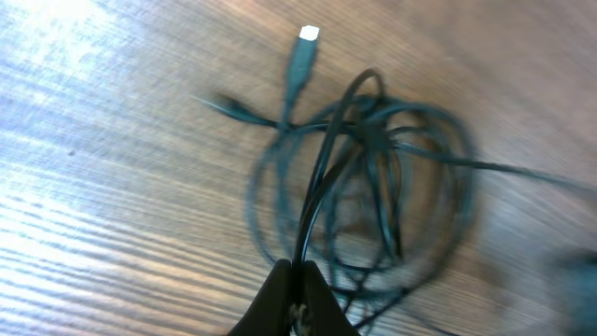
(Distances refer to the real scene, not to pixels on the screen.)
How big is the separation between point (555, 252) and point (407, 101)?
210 mm

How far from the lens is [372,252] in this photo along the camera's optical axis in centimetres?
20.7

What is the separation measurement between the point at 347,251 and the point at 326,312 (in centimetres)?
14.3

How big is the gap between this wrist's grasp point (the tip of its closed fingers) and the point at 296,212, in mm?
91

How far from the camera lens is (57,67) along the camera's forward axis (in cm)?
13.7

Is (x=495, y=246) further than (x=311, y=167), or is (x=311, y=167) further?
(x=495, y=246)

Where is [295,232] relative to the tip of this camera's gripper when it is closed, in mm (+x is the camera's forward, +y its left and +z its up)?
(93, 2, -6)

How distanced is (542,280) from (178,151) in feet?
1.05

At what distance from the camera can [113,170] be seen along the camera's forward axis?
0.500 ft

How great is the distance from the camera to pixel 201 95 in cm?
15.6

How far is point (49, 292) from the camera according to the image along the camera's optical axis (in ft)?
0.51

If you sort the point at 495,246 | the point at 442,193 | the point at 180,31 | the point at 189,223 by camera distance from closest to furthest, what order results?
1. the point at 180,31
2. the point at 189,223
3. the point at 442,193
4. the point at 495,246

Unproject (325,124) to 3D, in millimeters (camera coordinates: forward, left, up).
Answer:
(178, -15, 26)

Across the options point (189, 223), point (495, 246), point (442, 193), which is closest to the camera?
point (189, 223)

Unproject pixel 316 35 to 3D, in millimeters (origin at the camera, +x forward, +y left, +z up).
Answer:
(166, -10, 73)

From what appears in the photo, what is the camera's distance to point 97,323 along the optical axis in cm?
16.7

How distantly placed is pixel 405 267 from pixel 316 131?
0.12 meters

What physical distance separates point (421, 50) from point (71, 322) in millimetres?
254

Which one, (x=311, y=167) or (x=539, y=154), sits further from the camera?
(x=539, y=154)

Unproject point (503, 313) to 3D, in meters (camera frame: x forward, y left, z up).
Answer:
(0.263, -0.179, -0.126)

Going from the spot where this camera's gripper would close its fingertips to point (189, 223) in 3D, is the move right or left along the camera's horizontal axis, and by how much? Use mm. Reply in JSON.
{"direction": "left", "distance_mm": 60}

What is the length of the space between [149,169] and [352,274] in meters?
0.14

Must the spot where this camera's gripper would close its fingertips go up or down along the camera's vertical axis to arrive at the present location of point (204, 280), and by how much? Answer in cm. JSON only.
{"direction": "down", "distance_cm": 3.2}

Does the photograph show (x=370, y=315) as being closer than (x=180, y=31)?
No

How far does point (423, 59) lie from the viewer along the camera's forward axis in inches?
7.37

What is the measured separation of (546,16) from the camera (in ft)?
0.68

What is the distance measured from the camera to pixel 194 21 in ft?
0.49
